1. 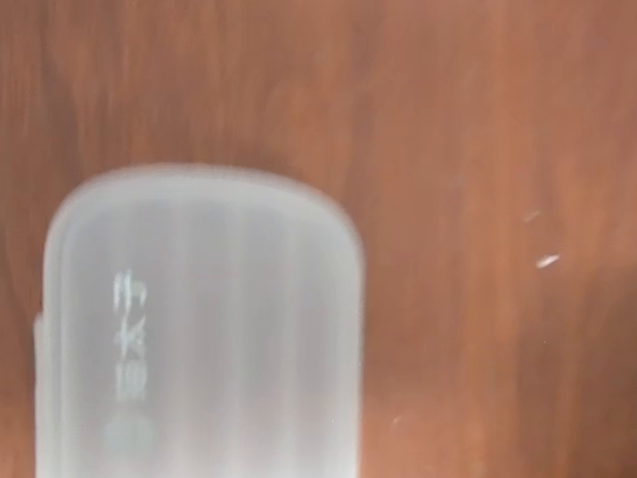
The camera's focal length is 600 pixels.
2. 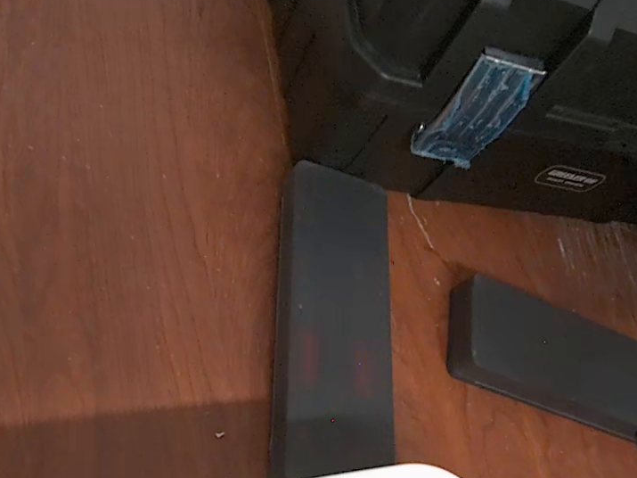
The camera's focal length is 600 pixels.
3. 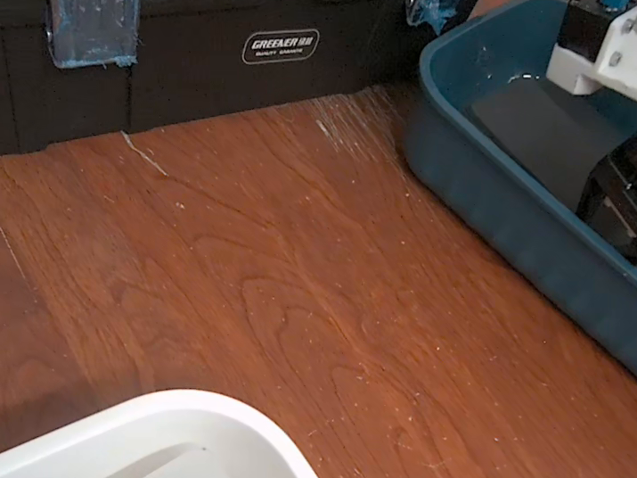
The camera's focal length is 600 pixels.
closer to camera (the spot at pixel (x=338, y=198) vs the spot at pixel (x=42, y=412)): spot at pixel (x=42, y=412)
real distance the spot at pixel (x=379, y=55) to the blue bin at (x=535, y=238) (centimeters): 17.8
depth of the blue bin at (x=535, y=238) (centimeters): 41.2
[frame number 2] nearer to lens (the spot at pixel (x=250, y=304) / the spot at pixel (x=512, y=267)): spot at pixel (x=250, y=304)
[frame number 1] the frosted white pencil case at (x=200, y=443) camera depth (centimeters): 15.0
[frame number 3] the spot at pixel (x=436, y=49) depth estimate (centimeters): 44.3
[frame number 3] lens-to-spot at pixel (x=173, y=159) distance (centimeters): 41.3
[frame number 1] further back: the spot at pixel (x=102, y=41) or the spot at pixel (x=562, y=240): spot at pixel (x=562, y=240)
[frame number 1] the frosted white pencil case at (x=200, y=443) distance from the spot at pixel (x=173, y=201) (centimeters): 5.9
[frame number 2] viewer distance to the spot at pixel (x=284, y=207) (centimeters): 39.4
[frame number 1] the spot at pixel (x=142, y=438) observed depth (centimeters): 14.7
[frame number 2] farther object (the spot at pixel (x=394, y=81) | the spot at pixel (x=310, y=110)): spot at pixel (x=310, y=110)
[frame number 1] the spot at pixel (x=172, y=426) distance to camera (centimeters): 14.9
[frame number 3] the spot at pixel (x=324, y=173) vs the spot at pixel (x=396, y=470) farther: spot at pixel (x=324, y=173)
